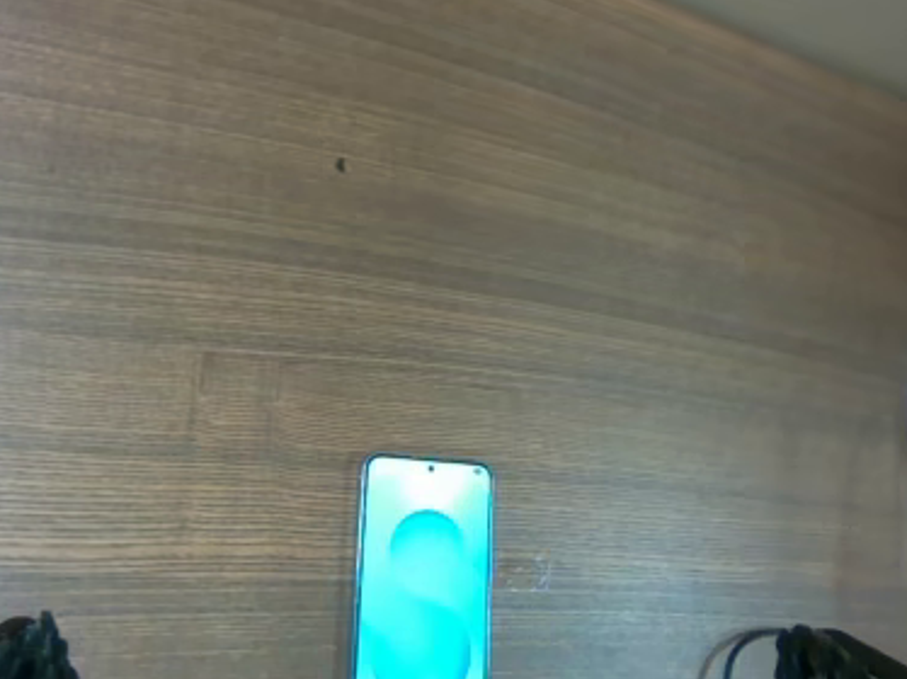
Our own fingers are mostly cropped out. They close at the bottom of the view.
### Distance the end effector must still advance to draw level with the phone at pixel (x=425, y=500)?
25 centimeters

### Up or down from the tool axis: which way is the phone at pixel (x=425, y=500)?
down

